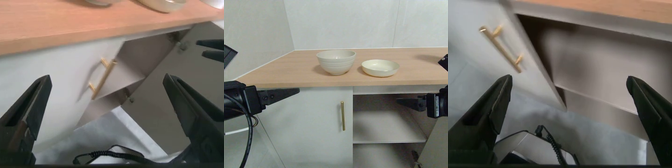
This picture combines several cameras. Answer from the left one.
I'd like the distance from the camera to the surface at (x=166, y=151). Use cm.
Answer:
89.2 cm
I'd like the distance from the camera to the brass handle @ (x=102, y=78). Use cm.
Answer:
35.2 cm
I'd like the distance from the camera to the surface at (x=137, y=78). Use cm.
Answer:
75.6 cm
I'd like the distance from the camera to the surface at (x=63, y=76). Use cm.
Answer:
28.4 cm
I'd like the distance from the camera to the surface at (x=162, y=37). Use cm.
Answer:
65.8 cm
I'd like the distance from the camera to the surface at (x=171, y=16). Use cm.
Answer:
34.8 cm
